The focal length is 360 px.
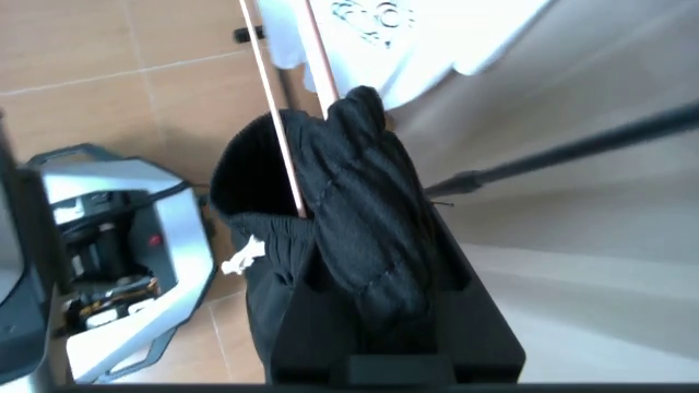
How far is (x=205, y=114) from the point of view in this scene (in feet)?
4.10

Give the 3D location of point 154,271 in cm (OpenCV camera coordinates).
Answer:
(-54.1, 20.9, 97.7)

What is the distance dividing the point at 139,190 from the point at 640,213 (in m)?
1.15

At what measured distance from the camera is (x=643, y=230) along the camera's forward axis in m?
0.55

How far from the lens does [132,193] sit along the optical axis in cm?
98.7

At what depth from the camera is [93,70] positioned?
1.19m

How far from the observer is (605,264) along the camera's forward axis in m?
0.64

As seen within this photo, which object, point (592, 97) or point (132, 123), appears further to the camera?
point (132, 123)

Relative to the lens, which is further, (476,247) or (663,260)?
(476,247)

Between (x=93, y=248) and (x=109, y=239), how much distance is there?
0.04 meters

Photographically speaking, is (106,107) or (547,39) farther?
(106,107)

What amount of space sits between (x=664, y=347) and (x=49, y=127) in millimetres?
1691

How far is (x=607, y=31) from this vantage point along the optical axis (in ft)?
1.64

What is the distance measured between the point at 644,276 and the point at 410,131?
0.81 metres

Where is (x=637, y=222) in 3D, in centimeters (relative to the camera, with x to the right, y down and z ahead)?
(46.5, 4.1, 55.4)

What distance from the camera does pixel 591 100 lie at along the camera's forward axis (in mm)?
557

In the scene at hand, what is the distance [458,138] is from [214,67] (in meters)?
0.90

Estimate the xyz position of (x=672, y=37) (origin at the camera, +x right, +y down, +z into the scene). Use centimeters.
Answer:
(39.7, -19.5, 42.2)

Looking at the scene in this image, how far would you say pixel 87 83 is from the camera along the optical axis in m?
1.18

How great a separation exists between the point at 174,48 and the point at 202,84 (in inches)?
6.59

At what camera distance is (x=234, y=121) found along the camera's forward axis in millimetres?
1260
